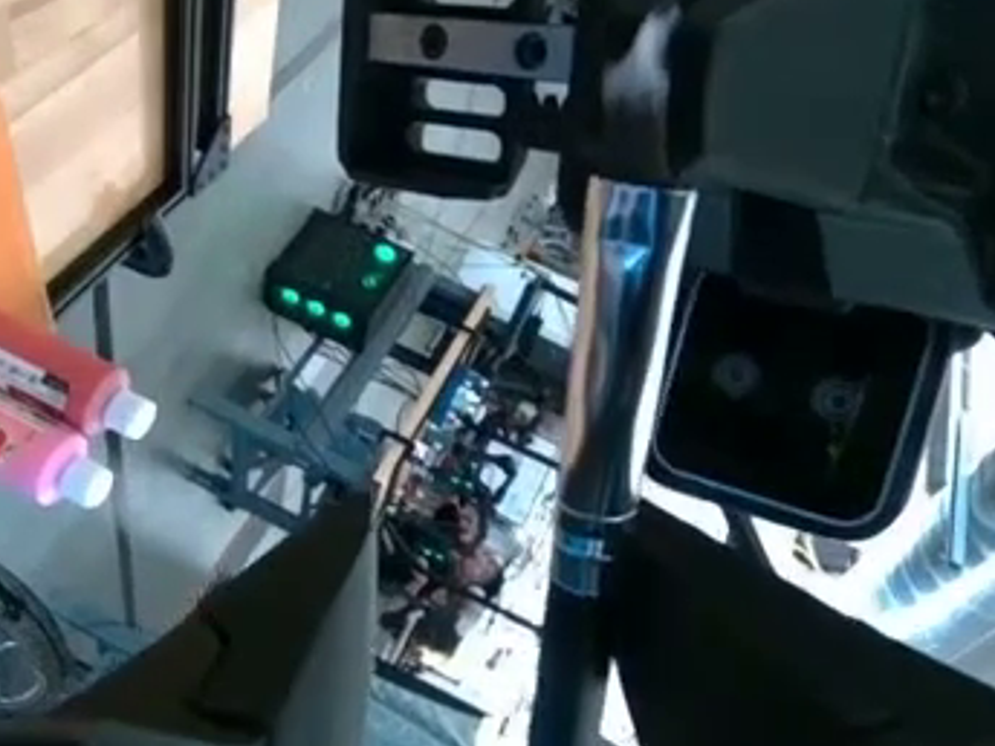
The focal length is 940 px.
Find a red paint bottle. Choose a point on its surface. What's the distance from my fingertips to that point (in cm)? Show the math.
Where the fingertips would meet: pixel (503, 536), depth ≈ 10.9 cm
Red paint bottle: pixel (79, 386), depth ≈ 59.9 cm
Forward = object depth − fingertip depth = 59.9 − 10.9 = 49.0 cm
Right of the fingertips ≈ -22.3 cm
Down from the fingertips ≈ -1.2 cm
Straight-line distance = √(forward² + right² + down²) = √(49.0² + (-22.3)² + (-1.2)²) = 53.8 cm
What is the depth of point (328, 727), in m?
0.076
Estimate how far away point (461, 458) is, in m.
4.080
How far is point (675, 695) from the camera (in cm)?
8.5
